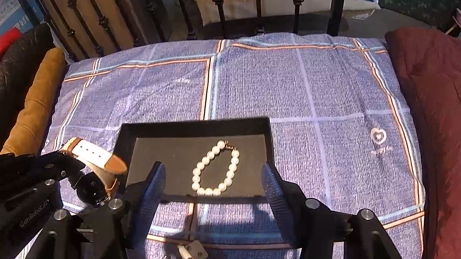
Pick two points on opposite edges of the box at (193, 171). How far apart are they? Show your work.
True size ≈ 10.1 cm
Opposite edges: (192, 121), (195, 202)
Size in pixels = √((195 − 192)² + (202 − 121)²) = 81 px
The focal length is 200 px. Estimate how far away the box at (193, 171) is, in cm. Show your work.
Depth = focal length × true size ÷ size in pixels = 200 × 10.1 ÷ 81 = 24.9 cm
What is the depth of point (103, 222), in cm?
6.3
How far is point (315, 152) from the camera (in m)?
0.230
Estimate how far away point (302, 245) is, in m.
0.059
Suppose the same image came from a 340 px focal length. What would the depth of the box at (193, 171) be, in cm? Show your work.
Depth = focal length × true size ÷ size in pixels = 340 × 10.1 ÷ 81 = 42.4 cm
